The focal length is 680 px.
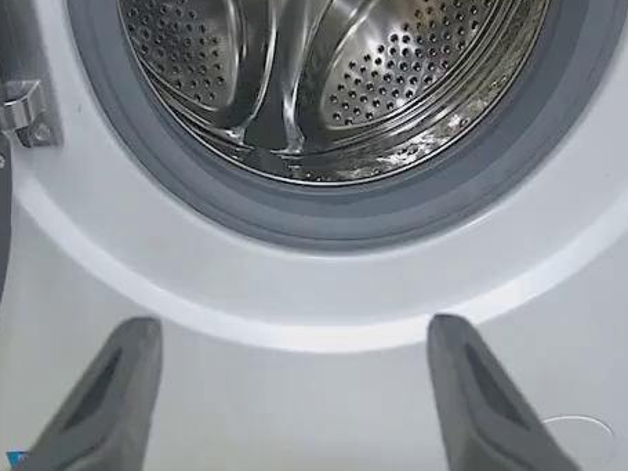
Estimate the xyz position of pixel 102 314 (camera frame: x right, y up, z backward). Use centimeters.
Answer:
(-15.7, -5.9, -49.3)

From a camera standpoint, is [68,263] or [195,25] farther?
[195,25]

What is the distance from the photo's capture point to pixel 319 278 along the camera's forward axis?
0.515m

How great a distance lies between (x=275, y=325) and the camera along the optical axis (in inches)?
20.80

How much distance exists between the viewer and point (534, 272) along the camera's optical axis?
51.8cm

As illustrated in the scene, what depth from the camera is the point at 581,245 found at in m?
0.506

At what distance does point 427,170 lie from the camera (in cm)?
50.2

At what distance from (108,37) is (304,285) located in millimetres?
220

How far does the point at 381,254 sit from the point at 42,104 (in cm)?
25.5

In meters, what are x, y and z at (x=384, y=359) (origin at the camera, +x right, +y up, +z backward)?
(0.055, -0.101, -0.534)

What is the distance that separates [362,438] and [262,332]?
0.466ft

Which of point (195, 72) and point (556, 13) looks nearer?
point (556, 13)

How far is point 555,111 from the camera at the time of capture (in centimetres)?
46.3

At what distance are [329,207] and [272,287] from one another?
0.076 m

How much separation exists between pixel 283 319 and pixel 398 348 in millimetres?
94

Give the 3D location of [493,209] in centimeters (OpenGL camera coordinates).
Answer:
(13.0, 1.8, -49.8)

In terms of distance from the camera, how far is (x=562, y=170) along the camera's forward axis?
1.595 ft

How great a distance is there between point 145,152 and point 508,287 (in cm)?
28.9

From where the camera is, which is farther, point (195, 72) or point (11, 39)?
point (195, 72)

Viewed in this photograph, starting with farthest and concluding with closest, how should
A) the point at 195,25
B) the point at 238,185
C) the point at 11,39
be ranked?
the point at 195,25 > the point at 238,185 > the point at 11,39

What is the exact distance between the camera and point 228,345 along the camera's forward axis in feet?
1.694

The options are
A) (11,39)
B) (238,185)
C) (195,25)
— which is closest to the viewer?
(11,39)

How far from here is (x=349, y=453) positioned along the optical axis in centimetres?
58.6
